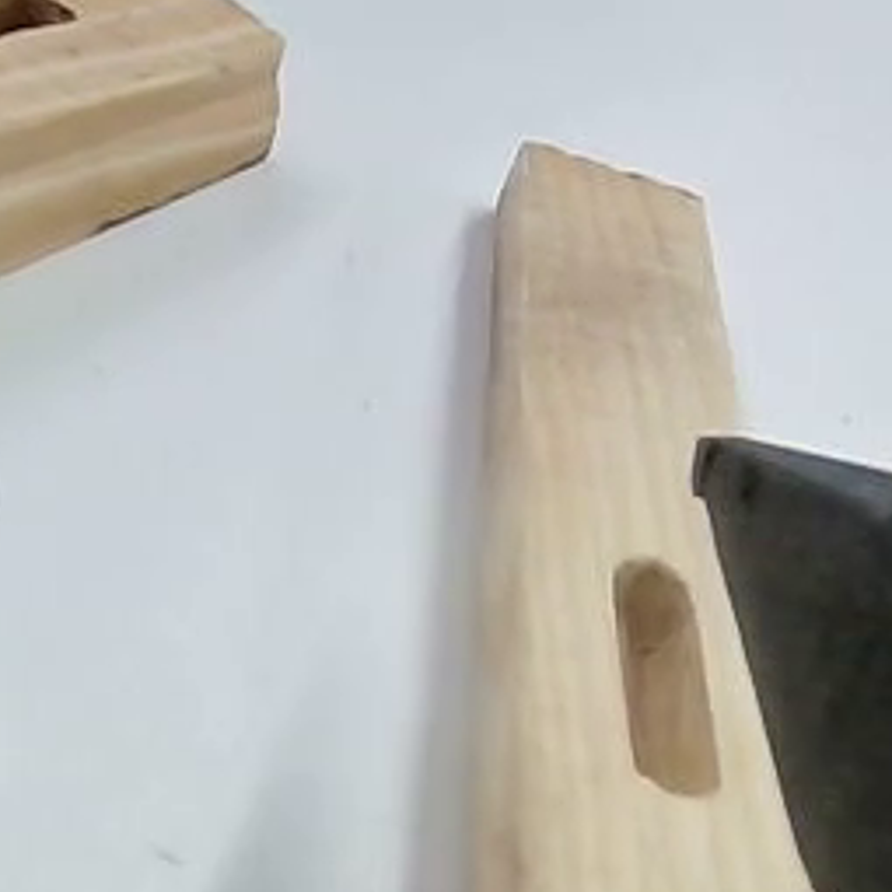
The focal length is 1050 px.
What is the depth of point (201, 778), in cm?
13.5
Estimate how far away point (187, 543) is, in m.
0.16
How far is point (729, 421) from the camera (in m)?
0.18
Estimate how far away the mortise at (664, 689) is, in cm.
14.8
